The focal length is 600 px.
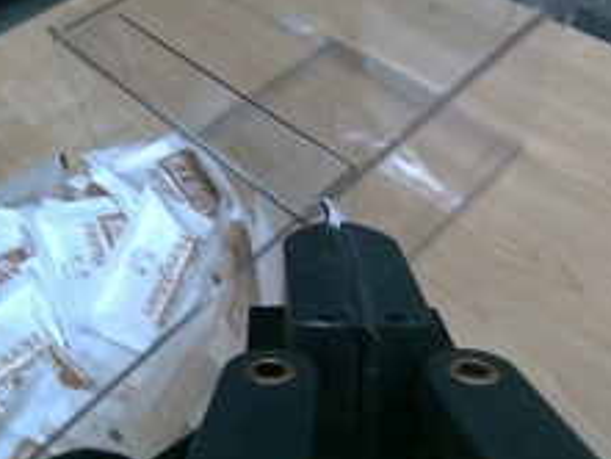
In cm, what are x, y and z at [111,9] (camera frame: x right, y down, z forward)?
(-8.9, -10.1, 27.3)

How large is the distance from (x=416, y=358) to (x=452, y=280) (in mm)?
234

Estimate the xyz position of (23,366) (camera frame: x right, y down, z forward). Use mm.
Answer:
(-103, 50, 214)

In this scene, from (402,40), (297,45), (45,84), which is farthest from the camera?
(297,45)

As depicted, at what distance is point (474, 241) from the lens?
32.2 centimetres

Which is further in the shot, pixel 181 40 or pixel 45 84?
pixel 181 40

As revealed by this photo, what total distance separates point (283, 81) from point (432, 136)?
184 millimetres

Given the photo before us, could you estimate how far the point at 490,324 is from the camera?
293 millimetres

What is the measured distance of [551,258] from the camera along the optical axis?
315mm

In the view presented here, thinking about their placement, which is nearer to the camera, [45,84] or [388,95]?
[45,84]

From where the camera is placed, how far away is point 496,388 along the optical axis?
7.0cm

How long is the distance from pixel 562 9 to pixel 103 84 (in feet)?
0.68

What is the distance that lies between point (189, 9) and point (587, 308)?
25.2cm

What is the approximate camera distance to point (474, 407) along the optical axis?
6.7 centimetres

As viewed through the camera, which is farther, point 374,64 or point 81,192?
point 374,64

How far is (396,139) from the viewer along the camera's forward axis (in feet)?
0.71

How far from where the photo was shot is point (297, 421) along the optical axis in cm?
6.4

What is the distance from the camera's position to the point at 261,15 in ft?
1.19

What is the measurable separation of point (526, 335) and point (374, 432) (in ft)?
0.75

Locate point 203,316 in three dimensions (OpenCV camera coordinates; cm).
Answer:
(-3.7, 3.2, 21.6)

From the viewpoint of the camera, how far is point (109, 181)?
27.8 centimetres

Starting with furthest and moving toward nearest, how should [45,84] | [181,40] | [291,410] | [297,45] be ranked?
[297,45]
[181,40]
[45,84]
[291,410]

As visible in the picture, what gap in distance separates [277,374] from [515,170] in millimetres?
308
